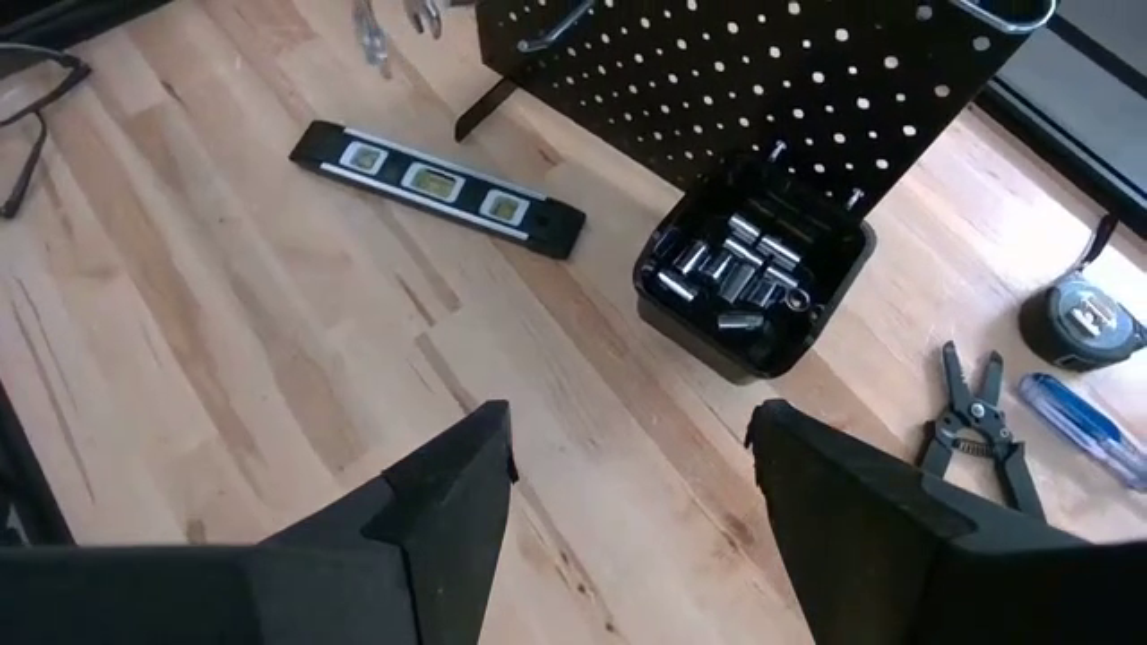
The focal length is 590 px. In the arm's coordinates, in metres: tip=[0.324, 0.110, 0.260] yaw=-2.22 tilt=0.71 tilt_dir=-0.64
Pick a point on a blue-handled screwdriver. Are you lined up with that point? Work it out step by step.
Blue-handled screwdriver: at (1088, 427)
Going straight down, the gripper lands at: (605, 500)
Gap right in the image ≈ 0.321 m
Gap up in the image ≈ 0.047 m
Image right, in the arm's axes = (cos(yaw), sin(yaw)) = (cos(-2.22), sin(-2.22)) = (-0.605, -0.797)
Image up, in the arm's axes = (-sin(yaw), cos(yaw)) = (0.797, -0.605)
Move = gap right × image right + gap up × image up = 0.321 × (-0.605, -0.797) + 0.047 × (0.797, -0.605) = (-0.157, -0.284) m
Goal = tip + move = (0.324, 0.110) + (-0.157, -0.284) = (0.167, -0.174) m
Distance to move = √((-0.157)² + (-0.284)²) = 0.325 m
Lined up (within 0.02 m)? 0.325 ≥ 0.02, so no
